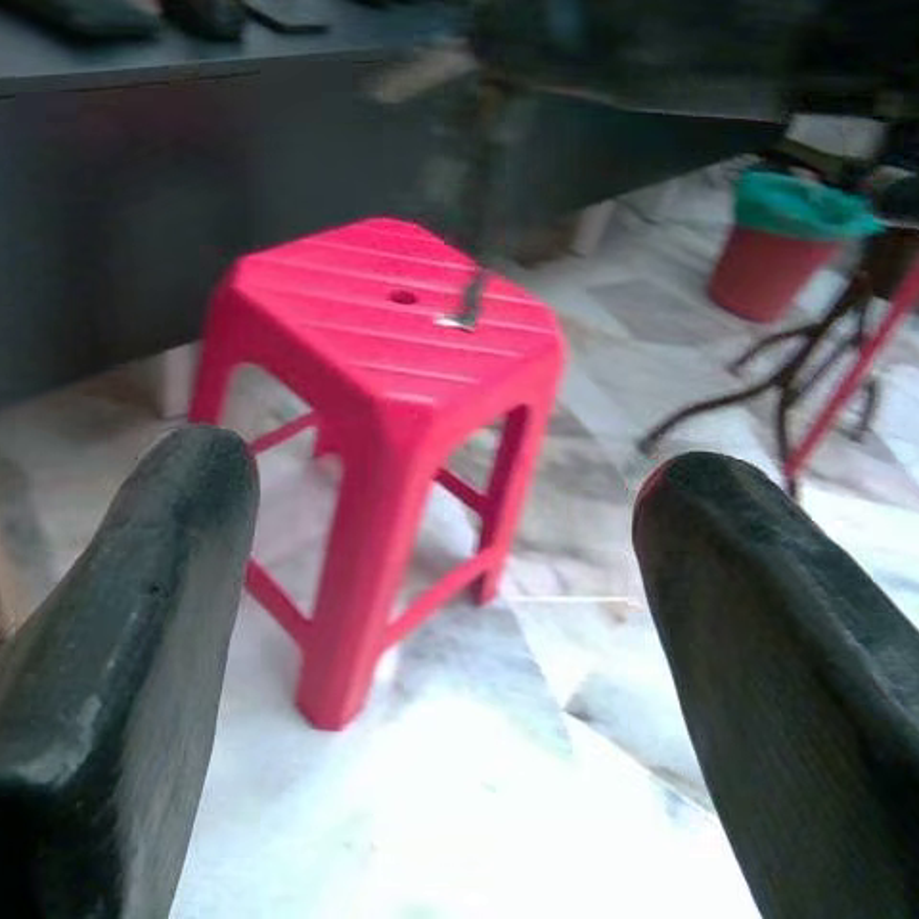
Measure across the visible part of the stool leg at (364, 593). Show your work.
Actual span: about 7.4 cm
Edges: (320, 583), (393, 600)
Span in pixels = sqrt((393 - 320)^2 + (600 - 583)^2) = 75 px
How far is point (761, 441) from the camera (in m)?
1.473
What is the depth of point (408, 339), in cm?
70.1
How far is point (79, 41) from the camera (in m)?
0.733
